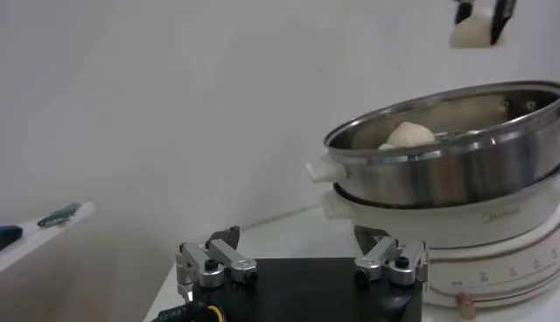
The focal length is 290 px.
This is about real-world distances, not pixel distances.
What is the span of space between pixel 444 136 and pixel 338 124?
0.25m

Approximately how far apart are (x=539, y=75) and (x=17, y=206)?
4.240 feet

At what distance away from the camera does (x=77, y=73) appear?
0.61m

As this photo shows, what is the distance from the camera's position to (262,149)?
69.9 cm

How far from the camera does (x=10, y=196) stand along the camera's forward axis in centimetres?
65.7

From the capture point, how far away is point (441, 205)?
30.3 centimetres

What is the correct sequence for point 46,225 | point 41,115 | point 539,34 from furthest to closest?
point 539,34
point 41,115
point 46,225

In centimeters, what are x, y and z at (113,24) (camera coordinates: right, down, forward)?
(-35.6, -29.1, 59.7)

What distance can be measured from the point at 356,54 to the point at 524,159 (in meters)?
0.47

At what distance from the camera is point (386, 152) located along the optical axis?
1.019 feet

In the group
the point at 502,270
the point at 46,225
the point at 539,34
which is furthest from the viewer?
the point at 539,34

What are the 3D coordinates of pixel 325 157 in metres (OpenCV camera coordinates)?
(0.063, -0.010, 0.423)

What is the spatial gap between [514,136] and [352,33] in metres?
0.47

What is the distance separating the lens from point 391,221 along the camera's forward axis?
34.5cm

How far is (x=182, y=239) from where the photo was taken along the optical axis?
73.5cm

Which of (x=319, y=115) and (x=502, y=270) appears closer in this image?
(x=502, y=270)

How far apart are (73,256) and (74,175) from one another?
212 mm

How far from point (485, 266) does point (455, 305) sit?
6.1 cm

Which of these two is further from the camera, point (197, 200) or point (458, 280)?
point (197, 200)

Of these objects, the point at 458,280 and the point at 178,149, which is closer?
the point at 458,280

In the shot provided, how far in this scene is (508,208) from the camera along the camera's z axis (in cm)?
29.0

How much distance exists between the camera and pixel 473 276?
0.31m

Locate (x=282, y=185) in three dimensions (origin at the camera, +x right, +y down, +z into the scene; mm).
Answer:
(-2, 54, 727)
